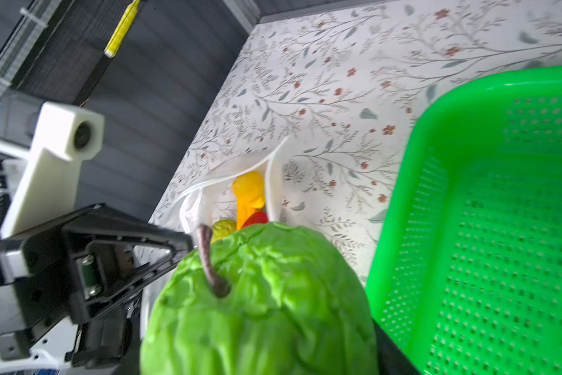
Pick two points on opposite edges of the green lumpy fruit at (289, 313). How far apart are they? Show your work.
Physical size: about 6.0 cm
Edges: (151, 313), (370, 313)
Size in pixels = 370 - 151 = 219 px
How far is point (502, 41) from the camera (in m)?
0.313
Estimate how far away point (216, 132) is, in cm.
63.9
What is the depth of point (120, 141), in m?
0.632
